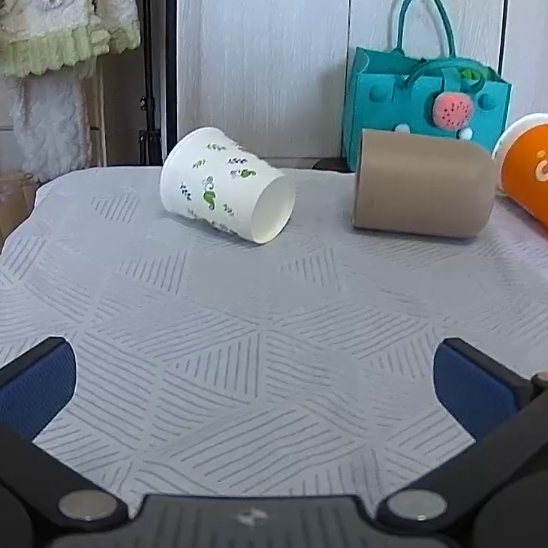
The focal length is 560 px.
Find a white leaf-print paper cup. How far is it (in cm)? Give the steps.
Position in the image: (226, 185)
Opposite edges: (165, 160), (292, 207)
Apparent size = sqrt((292 - 165)**2 + (207 - 160)**2) = 135 px
Actual size ~ 9.8 cm
Depth = focal length * actual size / apparent size = 560 * 9.8 / 135 = 40.7 cm
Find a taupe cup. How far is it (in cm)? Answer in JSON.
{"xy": [426, 193], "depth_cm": 38.9}
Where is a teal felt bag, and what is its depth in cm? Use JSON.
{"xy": [426, 101], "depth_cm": 91.3}
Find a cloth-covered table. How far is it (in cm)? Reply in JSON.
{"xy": [280, 350], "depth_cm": 28.6}
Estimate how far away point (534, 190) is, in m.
0.432
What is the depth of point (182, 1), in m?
1.016
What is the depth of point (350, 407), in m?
0.244
